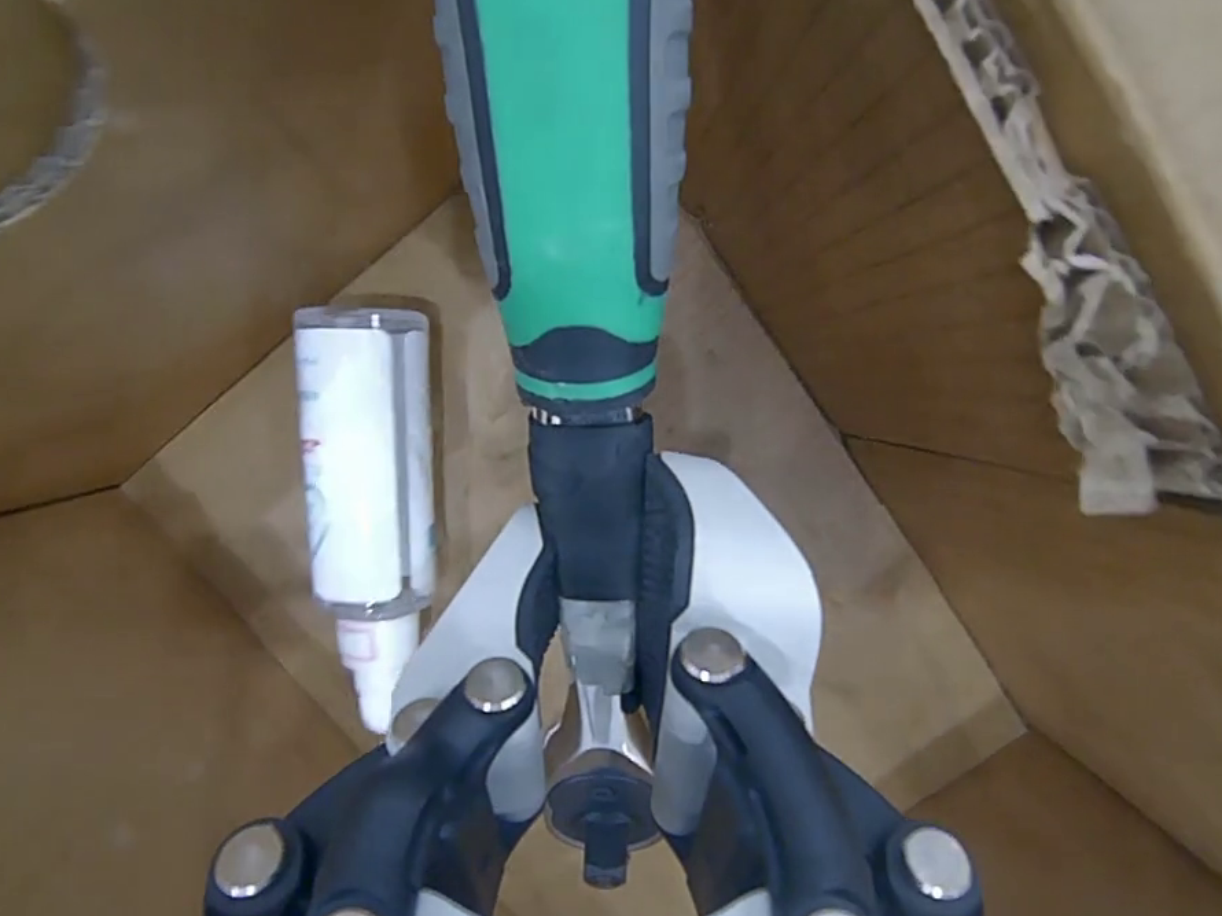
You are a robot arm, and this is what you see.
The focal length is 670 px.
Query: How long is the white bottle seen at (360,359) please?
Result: Around 14.4 cm, longest side.
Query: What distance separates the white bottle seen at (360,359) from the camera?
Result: Roughly 19.8 cm from the viewpoint.
